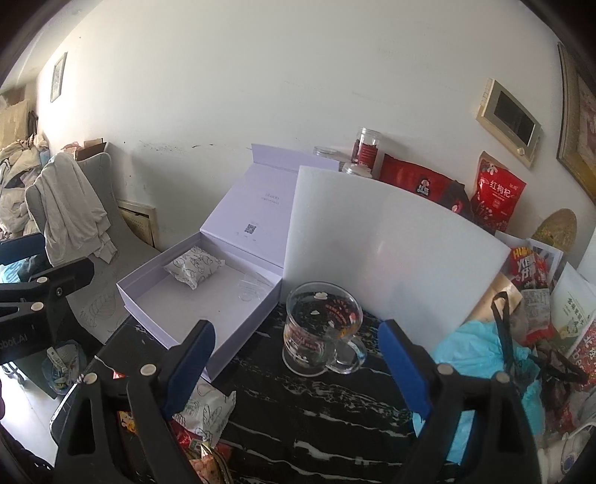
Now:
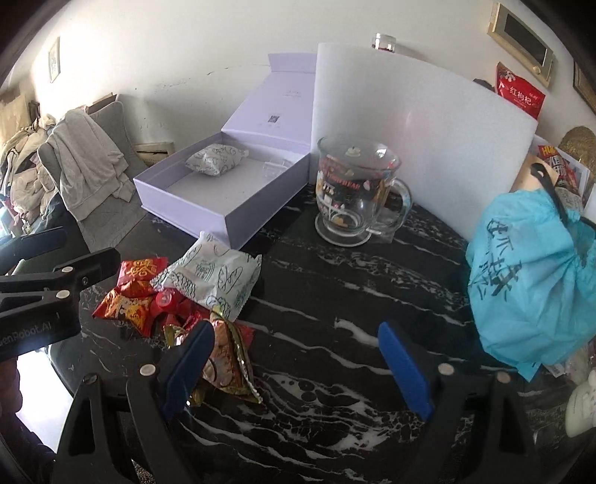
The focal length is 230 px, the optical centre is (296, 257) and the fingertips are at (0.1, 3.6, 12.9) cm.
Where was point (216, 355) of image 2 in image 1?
[209, 476]
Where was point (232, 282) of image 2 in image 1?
[214, 419]
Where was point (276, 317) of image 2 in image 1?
[248, 438]
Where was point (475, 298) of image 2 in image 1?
[417, 420]
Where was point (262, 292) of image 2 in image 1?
[236, 416]
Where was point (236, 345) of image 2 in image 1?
[222, 471]
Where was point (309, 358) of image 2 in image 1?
[274, 468]
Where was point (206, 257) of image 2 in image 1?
[192, 397]
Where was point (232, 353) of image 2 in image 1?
[220, 475]
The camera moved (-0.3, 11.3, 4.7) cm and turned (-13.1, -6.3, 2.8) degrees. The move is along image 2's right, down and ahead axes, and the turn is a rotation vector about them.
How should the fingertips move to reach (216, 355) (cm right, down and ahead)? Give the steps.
In image 1: (209, 476)
Lens distortion: too large to triangulate
Depth: about 13.5 cm
Right of the camera: about -5.2 cm
Down from the camera: about 6.4 cm
Offset = (right, down, depth) - fingertips = (-5.2, 6.4, 13.5) - (0.1, 3.6, 12.9) = (-5.3, 2.8, 0.6) cm
Between the fingers? no
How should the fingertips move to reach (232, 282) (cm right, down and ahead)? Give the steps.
In image 1: (214, 419)
Lens distortion: too large to triangulate
Depth: about 19.9 cm
Right of the camera: about -5.7 cm
Down from the camera: about 2.2 cm
Offset = (right, down, depth) - fingertips = (-5.7, 2.2, 19.9) - (0.1, 3.6, 12.9) = (-5.8, -1.4, 7.0) cm
Between the fingers? no
